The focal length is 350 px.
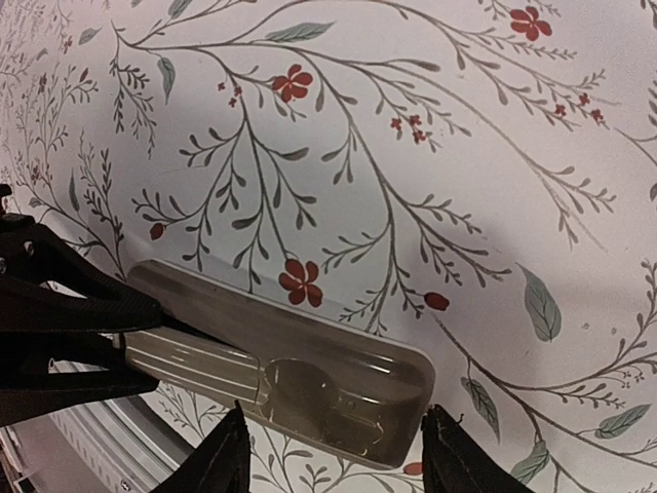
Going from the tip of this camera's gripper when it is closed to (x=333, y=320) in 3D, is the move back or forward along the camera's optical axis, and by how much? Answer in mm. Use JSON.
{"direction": "forward", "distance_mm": 29}

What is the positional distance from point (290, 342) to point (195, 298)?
0.135 feet

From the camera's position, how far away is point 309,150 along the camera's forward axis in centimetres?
12.0

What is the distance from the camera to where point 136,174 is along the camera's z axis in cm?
15.5

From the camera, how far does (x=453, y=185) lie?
10.4 cm

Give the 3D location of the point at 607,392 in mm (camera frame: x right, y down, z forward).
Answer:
(97, 52, 88)

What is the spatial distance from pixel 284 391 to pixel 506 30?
141 millimetres

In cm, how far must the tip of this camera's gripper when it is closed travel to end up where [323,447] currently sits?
2.1

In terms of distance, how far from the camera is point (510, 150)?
9.6 centimetres

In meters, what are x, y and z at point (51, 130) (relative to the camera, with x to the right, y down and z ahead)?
(-0.204, -0.083, 0.191)

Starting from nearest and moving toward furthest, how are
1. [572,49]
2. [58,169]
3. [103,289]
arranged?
1. [572,49]
2. [103,289]
3. [58,169]

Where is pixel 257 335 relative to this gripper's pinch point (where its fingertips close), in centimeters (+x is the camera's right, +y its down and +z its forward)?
(-2.5, -2.2, 1.8)

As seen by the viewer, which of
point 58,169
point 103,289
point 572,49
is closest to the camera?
point 572,49

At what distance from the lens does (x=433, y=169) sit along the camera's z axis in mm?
106

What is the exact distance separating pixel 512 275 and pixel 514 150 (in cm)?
3.9

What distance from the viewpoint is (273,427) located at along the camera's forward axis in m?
0.111

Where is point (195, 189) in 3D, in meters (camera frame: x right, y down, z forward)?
(-0.057, -0.023, 0.140)

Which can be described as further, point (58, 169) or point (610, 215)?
point (58, 169)

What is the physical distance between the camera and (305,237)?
0.124m

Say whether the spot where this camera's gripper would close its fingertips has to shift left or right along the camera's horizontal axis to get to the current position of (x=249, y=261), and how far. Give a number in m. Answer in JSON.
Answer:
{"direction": "left", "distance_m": 0.032}

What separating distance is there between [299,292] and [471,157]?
7.5 centimetres

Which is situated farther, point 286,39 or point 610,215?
point 286,39

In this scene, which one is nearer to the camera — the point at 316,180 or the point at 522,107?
the point at 522,107

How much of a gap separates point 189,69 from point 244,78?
3.4cm

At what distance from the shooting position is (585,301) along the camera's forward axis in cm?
9.1

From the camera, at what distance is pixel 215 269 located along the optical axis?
0.140 meters

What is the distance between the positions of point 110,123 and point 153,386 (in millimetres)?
141
